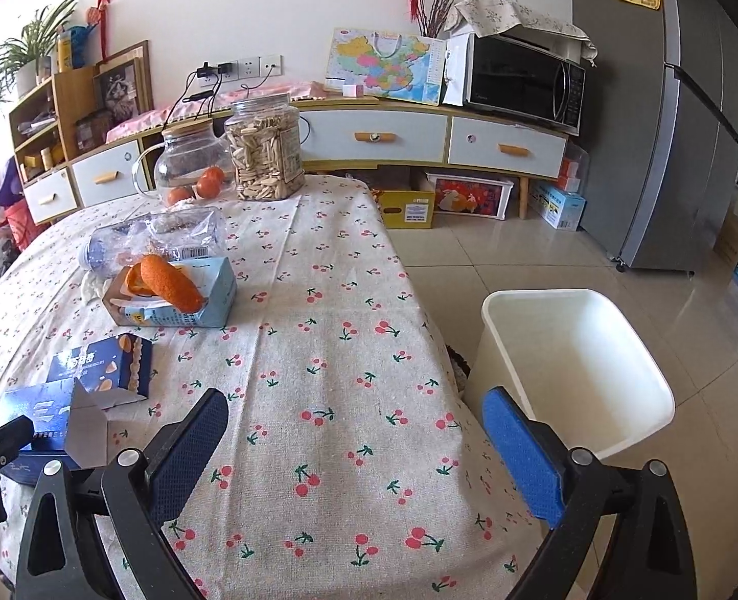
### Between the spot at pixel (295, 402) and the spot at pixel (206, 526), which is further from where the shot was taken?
The spot at pixel (295, 402)

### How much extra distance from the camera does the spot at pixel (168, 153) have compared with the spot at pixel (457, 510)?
23.9 centimetres

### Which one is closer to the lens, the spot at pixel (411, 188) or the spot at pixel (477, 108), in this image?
The spot at pixel (477, 108)

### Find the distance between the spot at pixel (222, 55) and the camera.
83.4 centimetres

